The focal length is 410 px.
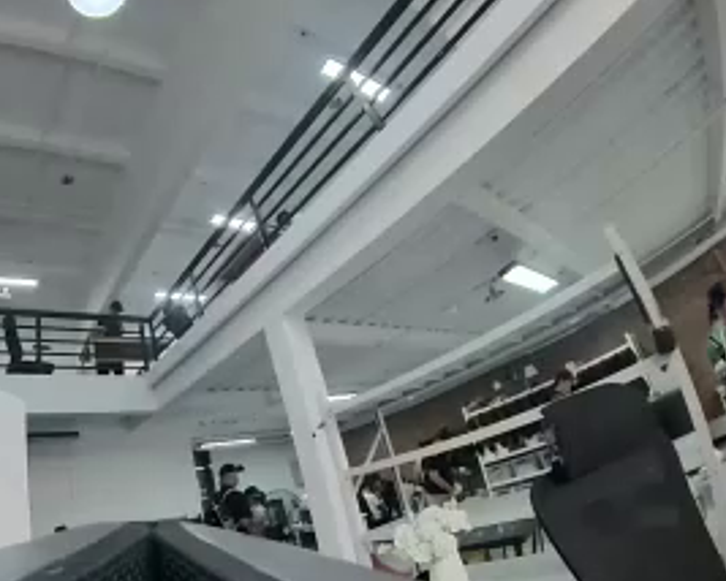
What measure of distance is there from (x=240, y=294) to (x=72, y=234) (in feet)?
16.67

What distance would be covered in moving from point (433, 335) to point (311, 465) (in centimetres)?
329.8

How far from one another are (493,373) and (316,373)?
4.47 m

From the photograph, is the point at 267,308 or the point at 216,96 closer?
the point at 267,308

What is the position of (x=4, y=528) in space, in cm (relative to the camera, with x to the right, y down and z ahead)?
(-209.9, 158.2, 164.9)

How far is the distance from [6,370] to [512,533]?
530.5cm

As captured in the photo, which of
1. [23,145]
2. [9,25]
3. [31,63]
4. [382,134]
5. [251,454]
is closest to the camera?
[382,134]

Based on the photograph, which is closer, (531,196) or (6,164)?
(531,196)

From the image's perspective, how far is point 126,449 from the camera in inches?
193.25

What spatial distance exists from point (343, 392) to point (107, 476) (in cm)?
383.0

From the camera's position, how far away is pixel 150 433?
5330 mm

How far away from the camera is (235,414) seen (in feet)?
20.38

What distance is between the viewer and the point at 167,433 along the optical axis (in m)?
5.54

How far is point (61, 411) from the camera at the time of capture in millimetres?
3470

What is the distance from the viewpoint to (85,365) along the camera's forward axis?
446.0cm

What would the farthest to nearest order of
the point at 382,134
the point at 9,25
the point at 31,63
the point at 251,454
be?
the point at 251,454 > the point at 31,63 > the point at 9,25 > the point at 382,134

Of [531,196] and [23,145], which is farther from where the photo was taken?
[23,145]

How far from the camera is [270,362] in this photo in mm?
4846

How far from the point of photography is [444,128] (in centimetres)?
233.4

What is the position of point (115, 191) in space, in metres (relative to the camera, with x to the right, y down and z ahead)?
(-3.913, -1.769, 5.870)

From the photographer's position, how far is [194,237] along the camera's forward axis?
24.923 feet

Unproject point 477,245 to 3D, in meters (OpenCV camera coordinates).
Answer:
(0.997, -0.384, 3.879)

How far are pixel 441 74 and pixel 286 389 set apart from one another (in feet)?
7.30
